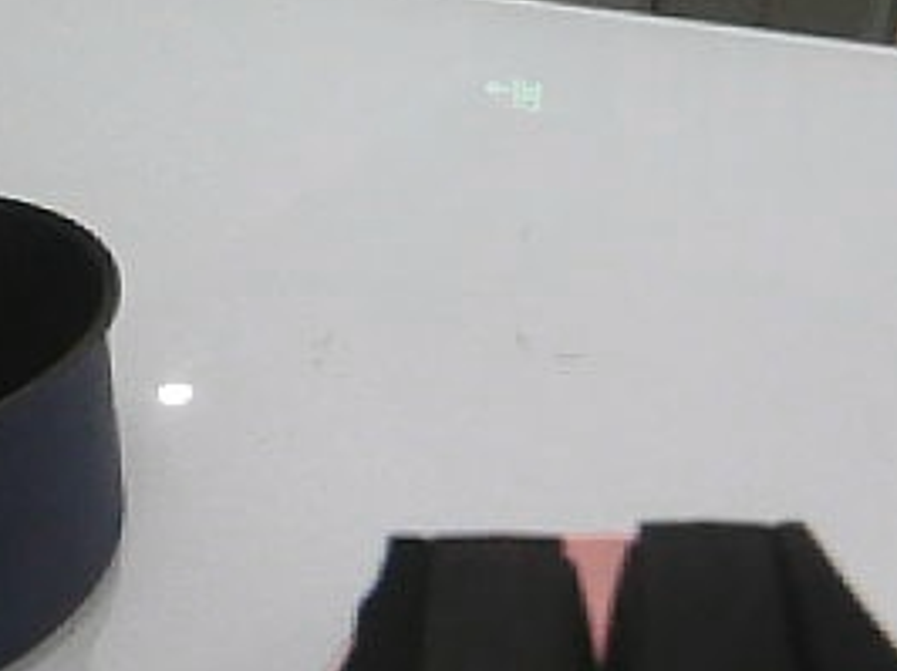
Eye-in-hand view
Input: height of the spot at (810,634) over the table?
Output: roughly 24.6 cm
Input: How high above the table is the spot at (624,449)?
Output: roughly 0.0 cm
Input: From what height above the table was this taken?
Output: roughly 30.8 cm
